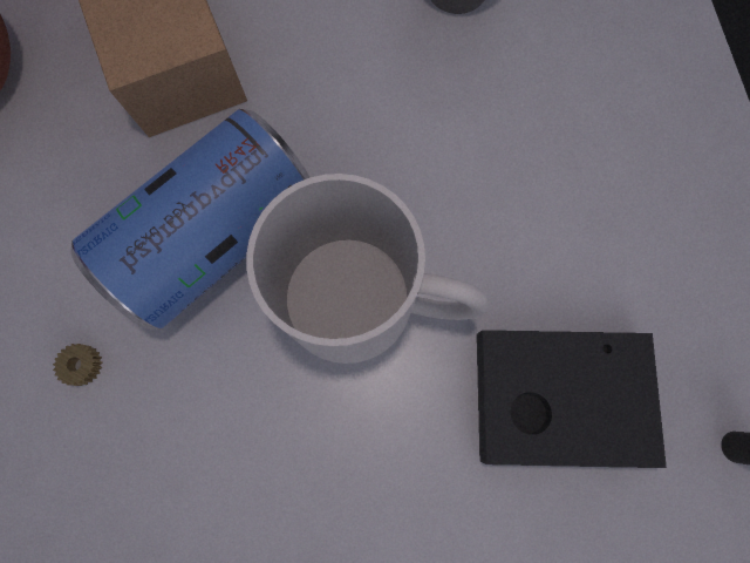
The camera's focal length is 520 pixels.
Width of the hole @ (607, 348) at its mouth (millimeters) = 5
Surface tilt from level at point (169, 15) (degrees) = 0
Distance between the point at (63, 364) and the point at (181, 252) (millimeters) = 109
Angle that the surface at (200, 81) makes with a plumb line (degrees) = 0
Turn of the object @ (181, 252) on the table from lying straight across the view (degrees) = 43
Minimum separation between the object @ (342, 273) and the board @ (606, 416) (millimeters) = 17
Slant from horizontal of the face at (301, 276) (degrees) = 1
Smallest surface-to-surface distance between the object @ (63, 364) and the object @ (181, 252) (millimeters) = 37
